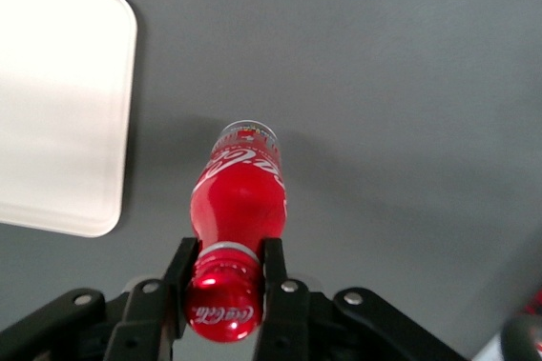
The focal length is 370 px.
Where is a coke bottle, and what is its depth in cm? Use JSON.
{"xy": [236, 204], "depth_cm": 16.7}
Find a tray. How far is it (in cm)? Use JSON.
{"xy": [25, 90], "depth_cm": 38.1}
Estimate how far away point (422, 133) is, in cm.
38.8
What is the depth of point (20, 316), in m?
0.456
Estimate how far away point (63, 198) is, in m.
0.412
